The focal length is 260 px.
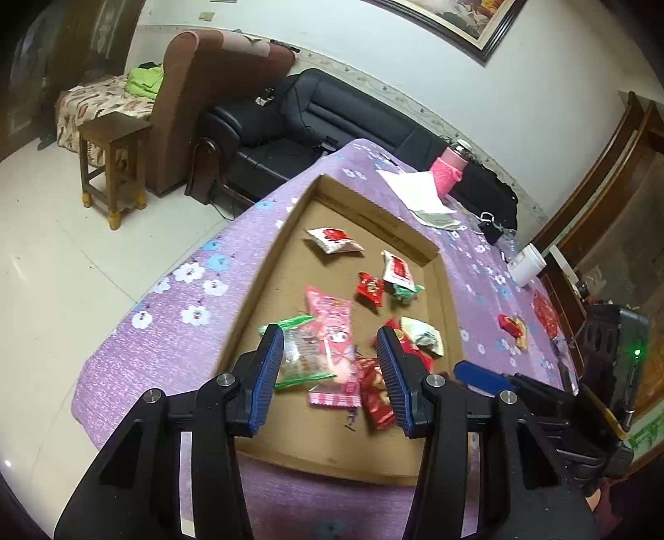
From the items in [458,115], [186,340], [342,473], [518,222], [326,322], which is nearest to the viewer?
[342,473]

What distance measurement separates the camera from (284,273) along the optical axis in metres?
0.224

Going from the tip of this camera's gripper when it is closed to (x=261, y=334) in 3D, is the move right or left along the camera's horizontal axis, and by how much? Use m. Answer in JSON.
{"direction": "left", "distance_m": 0.047}

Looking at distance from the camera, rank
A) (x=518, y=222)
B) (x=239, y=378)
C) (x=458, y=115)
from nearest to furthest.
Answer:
(x=239, y=378) → (x=458, y=115) → (x=518, y=222)

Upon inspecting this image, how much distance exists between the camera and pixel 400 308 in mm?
274

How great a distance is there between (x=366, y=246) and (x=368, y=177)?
9.10 inches

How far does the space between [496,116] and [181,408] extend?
205.4cm

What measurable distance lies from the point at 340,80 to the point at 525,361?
175.8 centimetres

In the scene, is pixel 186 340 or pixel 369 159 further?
pixel 369 159

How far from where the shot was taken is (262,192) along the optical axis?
1159mm

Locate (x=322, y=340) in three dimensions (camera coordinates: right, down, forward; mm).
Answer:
(-5, 48, 174)

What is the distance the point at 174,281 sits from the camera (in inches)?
6.87

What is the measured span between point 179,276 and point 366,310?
172 mm

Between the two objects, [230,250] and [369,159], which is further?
[369,159]

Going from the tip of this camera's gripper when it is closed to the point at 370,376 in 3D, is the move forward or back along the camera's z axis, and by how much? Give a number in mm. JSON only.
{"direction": "forward", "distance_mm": 43}

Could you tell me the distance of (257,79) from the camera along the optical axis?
44.67 inches

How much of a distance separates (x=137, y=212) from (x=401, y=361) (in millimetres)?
1453

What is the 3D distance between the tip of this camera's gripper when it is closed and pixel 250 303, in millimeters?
64

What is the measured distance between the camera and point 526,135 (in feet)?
4.091

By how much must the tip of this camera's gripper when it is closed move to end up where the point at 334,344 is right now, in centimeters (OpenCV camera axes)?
(0.4, 1.7, 4.5)

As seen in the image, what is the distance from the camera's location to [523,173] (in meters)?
1.418

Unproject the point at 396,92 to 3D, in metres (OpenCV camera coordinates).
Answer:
(0.460, -1.212, 1.382)

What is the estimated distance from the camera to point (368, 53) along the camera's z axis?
1.246m

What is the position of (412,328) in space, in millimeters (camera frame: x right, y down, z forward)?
(85, 57, 244)

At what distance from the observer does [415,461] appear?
0.159m

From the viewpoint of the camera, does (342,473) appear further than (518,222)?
No

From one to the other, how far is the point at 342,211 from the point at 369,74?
1635mm
